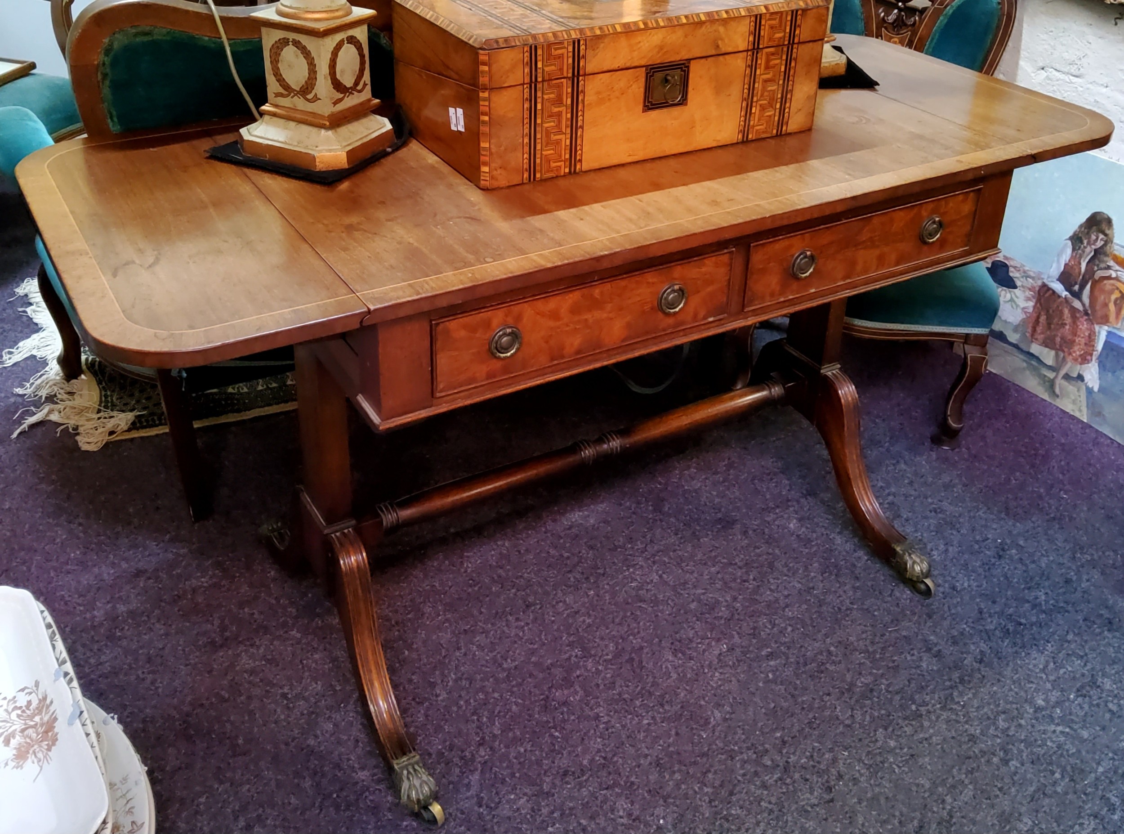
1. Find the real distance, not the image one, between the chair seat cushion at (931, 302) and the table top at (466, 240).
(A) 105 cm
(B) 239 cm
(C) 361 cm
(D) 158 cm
A
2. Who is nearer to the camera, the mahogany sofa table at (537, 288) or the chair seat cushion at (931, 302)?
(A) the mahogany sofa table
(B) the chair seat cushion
A
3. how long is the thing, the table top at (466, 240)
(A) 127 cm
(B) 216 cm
A
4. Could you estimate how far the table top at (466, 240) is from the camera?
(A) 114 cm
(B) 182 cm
B
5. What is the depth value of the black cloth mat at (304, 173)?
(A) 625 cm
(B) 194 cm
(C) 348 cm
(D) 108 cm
B
